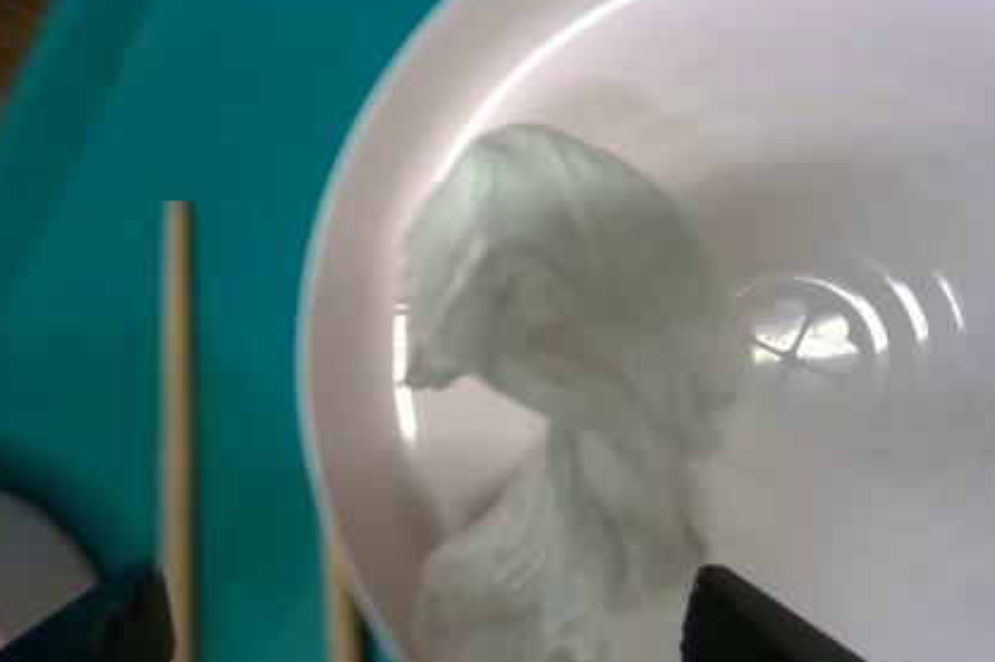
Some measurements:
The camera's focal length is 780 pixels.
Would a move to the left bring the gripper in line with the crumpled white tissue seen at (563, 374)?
no
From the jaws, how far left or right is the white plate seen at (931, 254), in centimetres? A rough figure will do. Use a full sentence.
Compared with the fingertips, the white plate seen at (931, 254) sits off to the side by 9 cm to the right.
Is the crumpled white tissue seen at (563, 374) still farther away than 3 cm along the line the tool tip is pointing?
yes
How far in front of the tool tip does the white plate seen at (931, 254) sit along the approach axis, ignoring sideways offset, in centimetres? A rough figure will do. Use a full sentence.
Counting only the direction the gripper points, the white plate seen at (931, 254) is ahead of the jaw tips by 6 cm.
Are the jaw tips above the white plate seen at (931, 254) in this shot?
No.
